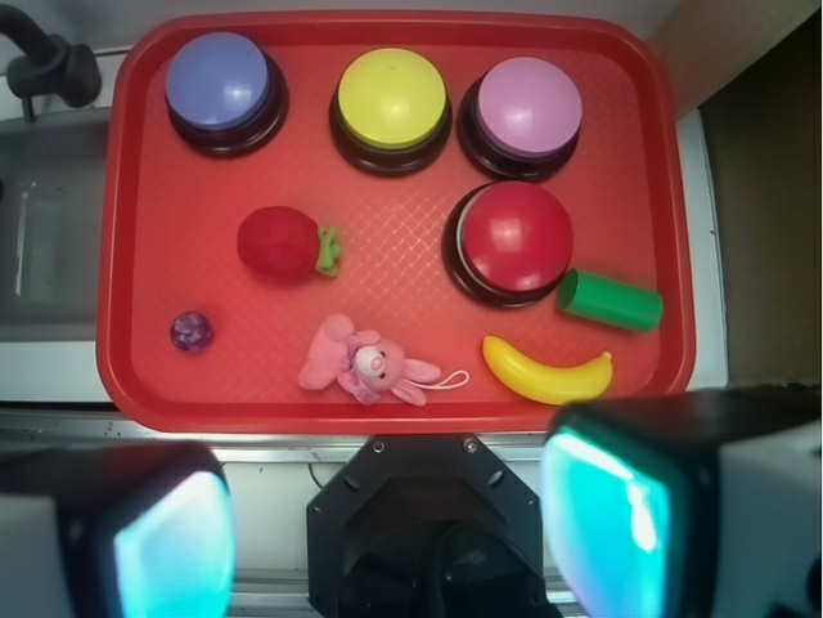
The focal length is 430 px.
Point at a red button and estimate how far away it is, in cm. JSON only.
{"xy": [515, 237], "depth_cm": 25.4}
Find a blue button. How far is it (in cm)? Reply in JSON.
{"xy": [219, 85], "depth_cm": 26.6}
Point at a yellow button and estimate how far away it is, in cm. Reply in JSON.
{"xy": [391, 101], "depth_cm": 26.6}
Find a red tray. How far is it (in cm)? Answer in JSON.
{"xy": [142, 374], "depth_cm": 27.7}
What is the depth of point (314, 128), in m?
0.295
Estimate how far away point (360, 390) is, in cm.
26.9
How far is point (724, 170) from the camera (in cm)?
29.7
